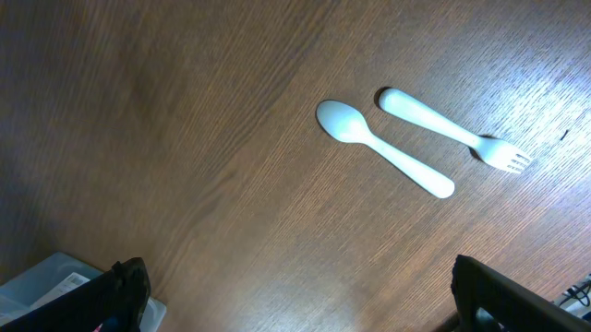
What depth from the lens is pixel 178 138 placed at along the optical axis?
31.7cm

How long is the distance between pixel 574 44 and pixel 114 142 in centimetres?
44.7

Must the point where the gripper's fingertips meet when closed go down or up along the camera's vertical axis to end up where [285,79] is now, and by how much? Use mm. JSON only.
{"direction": "up", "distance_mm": 116}

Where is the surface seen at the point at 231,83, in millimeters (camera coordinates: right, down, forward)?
(-60, -79, 291)

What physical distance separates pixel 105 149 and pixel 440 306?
0.429 meters

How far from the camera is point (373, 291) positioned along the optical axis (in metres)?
0.359

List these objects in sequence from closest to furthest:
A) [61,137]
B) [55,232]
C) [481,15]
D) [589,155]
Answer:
[481,15] → [589,155] → [61,137] → [55,232]

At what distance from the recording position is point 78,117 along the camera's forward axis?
322mm

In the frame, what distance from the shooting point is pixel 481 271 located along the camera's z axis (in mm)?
81

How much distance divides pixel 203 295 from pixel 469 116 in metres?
0.372

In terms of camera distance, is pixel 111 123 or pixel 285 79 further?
pixel 111 123

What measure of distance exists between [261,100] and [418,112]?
0.148 metres

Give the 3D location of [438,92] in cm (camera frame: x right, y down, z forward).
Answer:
(13.4, -6.7, 27.5)

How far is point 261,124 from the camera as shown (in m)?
0.302

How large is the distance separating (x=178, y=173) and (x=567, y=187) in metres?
0.399

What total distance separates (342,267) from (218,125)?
0.214 metres

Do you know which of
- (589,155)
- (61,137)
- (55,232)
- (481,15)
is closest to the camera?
(481,15)

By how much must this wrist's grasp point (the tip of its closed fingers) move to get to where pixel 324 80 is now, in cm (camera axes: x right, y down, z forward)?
(3.0, -11.4, 18.7)

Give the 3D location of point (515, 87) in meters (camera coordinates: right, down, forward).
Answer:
(0.200, -0.070, 0.266)

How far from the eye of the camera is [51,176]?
1.153 feet

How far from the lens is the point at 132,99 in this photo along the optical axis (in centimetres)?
30.8

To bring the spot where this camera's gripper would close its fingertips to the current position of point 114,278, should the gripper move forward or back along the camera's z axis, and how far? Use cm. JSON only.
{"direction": "back", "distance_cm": 1.7}

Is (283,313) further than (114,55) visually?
Yes

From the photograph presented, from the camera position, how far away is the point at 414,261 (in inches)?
13.31

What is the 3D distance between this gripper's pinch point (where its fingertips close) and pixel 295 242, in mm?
256

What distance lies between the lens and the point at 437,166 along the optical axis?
0.298 m

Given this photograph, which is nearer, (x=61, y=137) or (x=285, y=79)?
(x=285, y=79)
